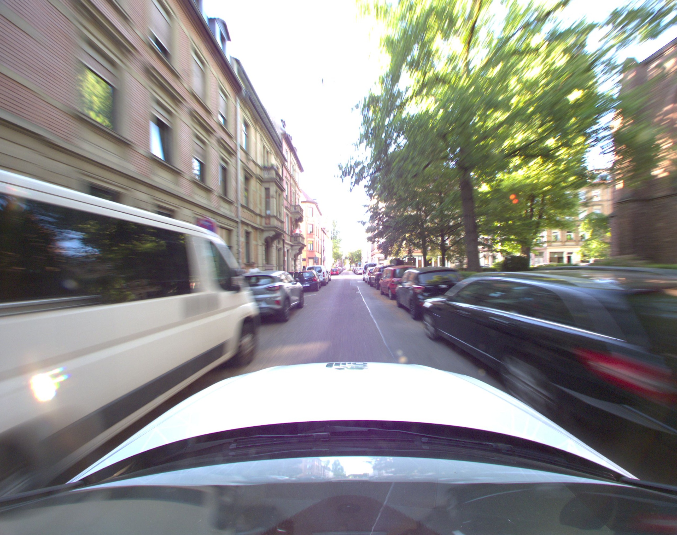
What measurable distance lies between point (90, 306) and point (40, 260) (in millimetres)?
410

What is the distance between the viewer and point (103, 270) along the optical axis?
6.04ft

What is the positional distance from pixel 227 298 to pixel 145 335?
1.40 metres

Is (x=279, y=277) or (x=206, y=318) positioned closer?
(x=206, y=318)

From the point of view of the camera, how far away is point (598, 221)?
31826 millimetres

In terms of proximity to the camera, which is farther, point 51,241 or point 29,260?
point 51,241

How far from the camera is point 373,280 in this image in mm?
19094

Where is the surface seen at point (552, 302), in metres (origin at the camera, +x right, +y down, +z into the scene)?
(2.09, 0.36, 2.54)

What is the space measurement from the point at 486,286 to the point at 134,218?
4.19m

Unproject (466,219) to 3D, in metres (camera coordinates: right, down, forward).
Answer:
(7.15, -2.68, 14.65)

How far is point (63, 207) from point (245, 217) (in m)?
15.3

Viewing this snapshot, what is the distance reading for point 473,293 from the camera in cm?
388

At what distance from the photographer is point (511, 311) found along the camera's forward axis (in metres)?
3.02

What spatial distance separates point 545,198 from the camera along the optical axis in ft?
102

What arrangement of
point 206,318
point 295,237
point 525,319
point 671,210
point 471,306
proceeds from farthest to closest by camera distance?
point 295,237, point 671,210, point 471,306, point 206,318, point 525,319

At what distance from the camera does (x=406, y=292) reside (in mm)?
8252

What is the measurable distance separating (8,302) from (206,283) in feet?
5.85

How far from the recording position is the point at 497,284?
3.39 metres

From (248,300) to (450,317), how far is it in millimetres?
3517

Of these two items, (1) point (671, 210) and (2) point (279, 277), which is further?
(1) point (671, 210)

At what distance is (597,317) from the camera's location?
213 cm

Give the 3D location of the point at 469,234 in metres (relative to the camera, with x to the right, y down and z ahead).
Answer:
(7.28, -1.79, 14.60)

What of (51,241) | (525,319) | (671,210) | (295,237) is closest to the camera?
(51,241)
